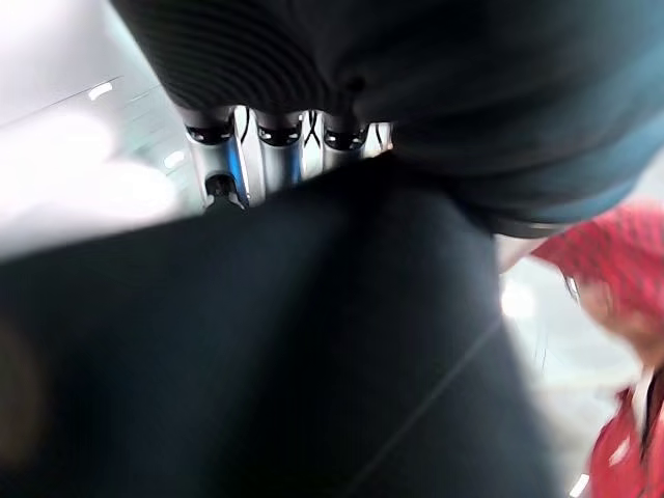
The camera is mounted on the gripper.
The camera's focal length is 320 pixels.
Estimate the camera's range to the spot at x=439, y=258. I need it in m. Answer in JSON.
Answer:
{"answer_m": 0.077}
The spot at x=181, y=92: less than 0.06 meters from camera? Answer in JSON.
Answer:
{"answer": false}
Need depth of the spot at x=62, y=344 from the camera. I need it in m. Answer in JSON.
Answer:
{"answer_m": 0.064}
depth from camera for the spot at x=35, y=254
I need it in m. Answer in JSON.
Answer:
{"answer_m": 0.070}
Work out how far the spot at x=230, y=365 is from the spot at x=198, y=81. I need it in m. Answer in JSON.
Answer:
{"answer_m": 0.063}
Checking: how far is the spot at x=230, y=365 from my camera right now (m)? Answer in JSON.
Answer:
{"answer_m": 0.064}
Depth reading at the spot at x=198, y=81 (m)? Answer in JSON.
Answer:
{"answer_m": 0.074}
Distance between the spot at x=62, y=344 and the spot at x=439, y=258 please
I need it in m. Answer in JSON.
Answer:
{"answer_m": 0.081}
